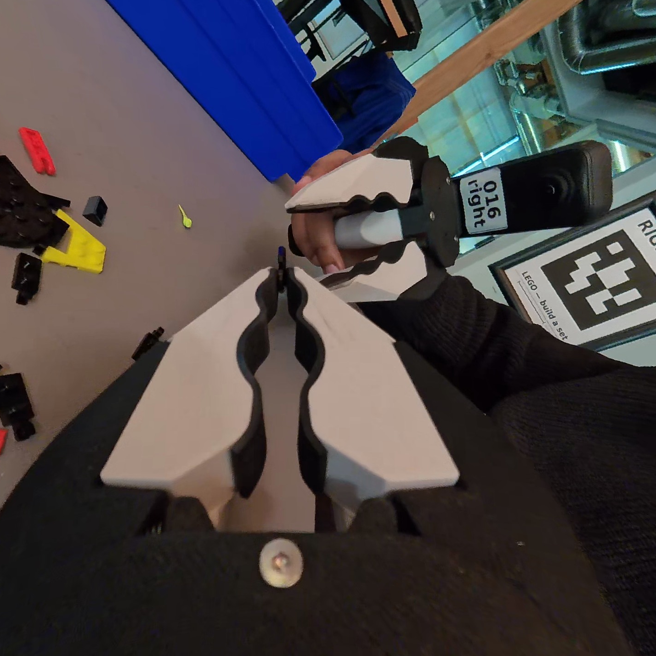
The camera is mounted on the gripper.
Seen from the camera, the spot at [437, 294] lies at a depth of 411 millimetres.
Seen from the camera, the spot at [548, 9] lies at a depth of 2241 millimetres.
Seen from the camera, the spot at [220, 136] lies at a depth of 372 millimetres.
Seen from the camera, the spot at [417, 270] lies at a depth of 230 millimetres.
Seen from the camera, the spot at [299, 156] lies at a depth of 418 millimetres.
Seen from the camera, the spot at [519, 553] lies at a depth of 60 millimetres.
